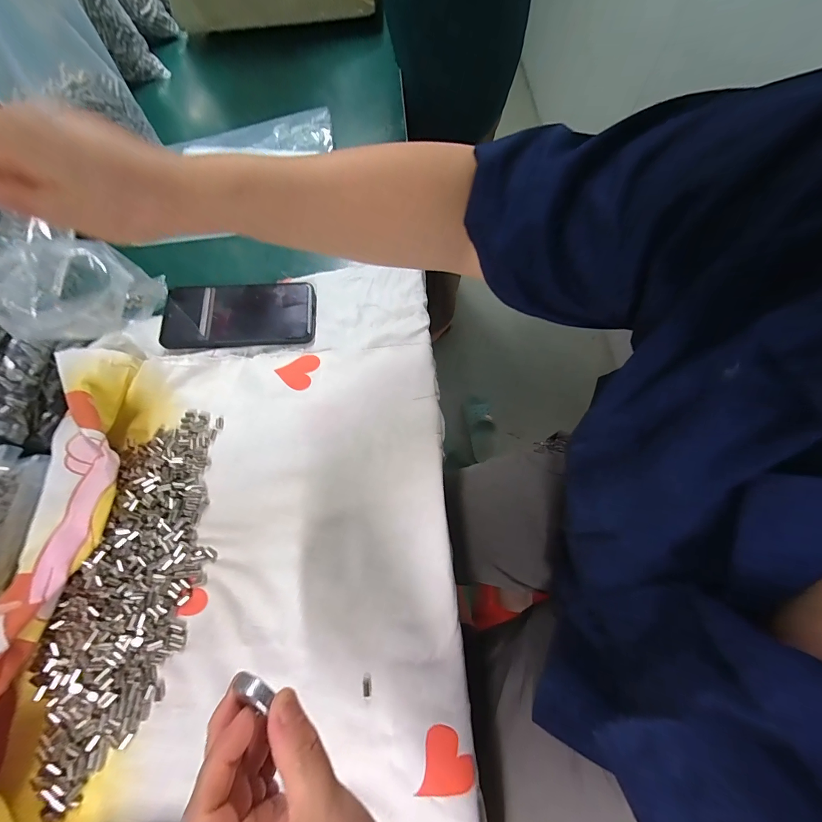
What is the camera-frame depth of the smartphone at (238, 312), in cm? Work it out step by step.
Opposite edges: (162, 319), (315, 312)
Actual size across the view ~ 17.4 cm
Size in pixels = sqrt((315 - 162)**2 + (319 - 312)**2) = 153 px
Focal length ~ 360 px
Distance from the camera = focal length * actual size / size in pixels = 360 * 17.4 / 153 = 40.9 cm
